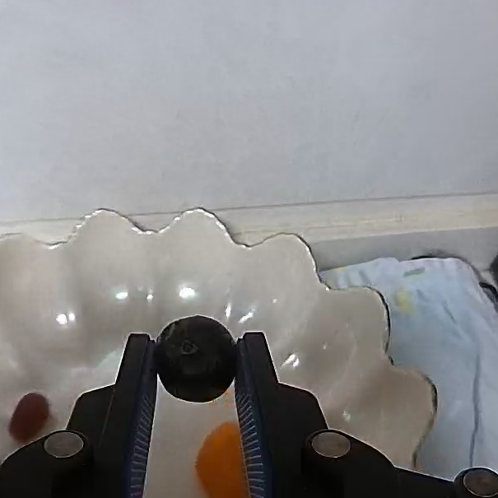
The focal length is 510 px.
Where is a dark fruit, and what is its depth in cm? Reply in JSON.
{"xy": [194, 356], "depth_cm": 11.7}
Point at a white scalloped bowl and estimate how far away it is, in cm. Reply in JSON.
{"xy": [48, 318], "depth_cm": 31.0}
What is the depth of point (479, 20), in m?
0.26
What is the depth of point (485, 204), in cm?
34.0
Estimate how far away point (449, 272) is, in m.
0.30
